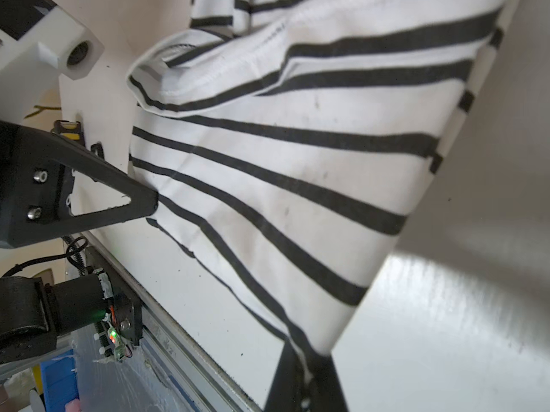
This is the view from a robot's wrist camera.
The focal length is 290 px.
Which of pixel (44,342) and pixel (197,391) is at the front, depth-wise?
Pixel (197,391)

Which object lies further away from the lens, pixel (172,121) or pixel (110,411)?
Pixel (110,411)

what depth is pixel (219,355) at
0.269 meters

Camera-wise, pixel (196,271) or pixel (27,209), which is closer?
Pixel (27,209)

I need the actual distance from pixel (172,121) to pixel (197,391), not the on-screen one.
0.251 meters

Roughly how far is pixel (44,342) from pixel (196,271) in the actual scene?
0.244 meters

